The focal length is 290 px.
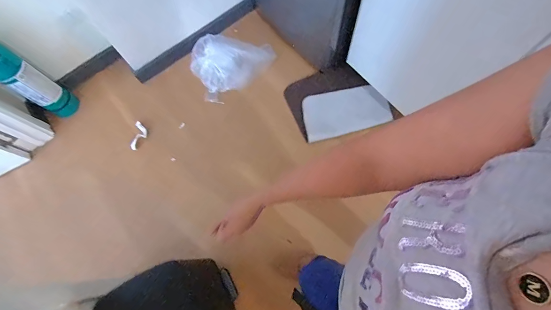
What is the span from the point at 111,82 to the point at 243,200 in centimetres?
88.4

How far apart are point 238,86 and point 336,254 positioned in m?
0.859

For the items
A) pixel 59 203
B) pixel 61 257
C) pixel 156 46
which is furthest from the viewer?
pixel 156 46

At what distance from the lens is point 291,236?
124.1 cm

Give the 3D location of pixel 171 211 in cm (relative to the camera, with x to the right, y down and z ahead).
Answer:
(-45.6, 24.6, 128.7)

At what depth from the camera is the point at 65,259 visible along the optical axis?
3.646ft

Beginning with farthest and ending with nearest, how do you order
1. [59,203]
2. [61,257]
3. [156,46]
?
[156,46] > [59,203] > [61,257]

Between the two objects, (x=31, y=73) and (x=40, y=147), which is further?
(x=40, y=147)

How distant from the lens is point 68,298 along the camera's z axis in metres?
0.800

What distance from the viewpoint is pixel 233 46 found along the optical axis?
4.423ft

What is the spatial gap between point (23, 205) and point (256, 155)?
101.8cm

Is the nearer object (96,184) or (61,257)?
(61,257)

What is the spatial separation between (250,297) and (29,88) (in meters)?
1.226

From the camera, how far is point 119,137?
1380 millimetres

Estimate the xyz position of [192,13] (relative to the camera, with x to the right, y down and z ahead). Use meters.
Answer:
(-0.415, -0.703, 1.463)

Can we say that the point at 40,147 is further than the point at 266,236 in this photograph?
Yes

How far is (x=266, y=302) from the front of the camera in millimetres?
1151

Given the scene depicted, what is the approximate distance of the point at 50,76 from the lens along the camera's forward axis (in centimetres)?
136.3

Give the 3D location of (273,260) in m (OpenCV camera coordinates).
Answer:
(-0.009, 0.436, 1.213)

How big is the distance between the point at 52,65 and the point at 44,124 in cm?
27.3

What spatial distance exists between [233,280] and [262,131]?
2.127 feet

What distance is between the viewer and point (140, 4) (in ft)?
4.482

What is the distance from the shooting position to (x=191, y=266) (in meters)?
1.120
